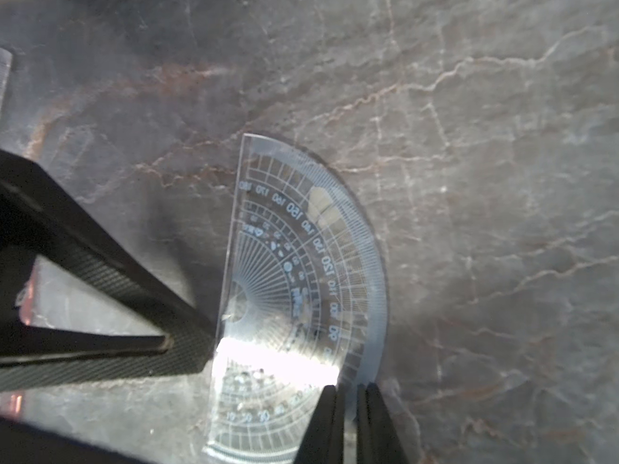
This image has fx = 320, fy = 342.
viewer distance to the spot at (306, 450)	7 centimetres.
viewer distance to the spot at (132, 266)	10 centimetres.
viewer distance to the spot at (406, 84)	9 centimetres.
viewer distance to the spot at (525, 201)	8 centimetres.
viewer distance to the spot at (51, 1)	15 centimetres.
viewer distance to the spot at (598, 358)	7 centimetres.
